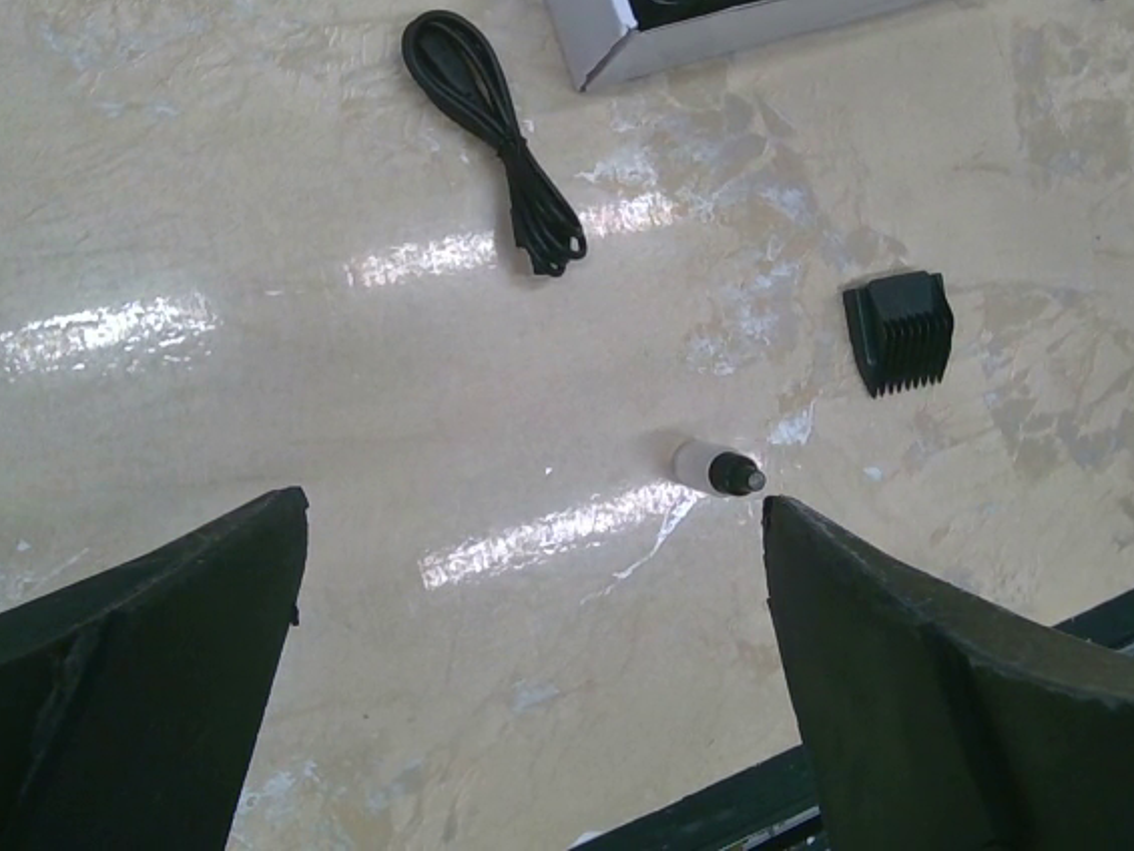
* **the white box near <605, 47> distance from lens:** 28.2 cm
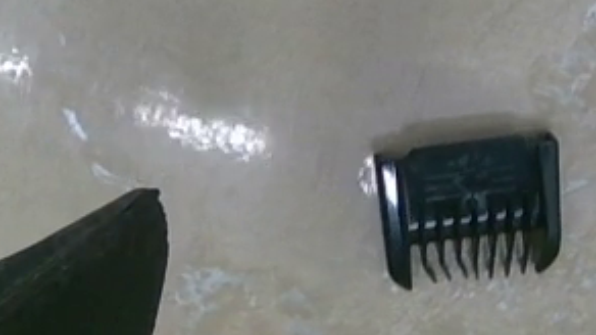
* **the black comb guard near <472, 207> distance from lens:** 21.5 cm
